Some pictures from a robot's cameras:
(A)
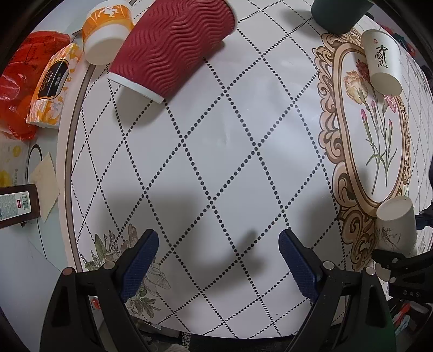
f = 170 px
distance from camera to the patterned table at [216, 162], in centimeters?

24.7

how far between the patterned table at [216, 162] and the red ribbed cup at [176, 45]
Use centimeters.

17.8

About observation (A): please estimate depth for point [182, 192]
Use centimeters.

25.3

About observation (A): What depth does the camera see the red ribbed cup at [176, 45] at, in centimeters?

14.9

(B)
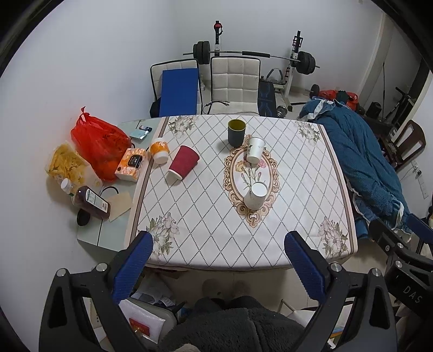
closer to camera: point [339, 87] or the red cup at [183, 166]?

red cup at [183, 166]

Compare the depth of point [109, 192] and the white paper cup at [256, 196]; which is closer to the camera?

white paper cup at [256, 196]

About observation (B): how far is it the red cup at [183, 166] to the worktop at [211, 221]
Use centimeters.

22.9

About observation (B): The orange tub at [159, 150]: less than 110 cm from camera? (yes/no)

Yes

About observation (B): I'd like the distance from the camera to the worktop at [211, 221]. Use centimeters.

56.0

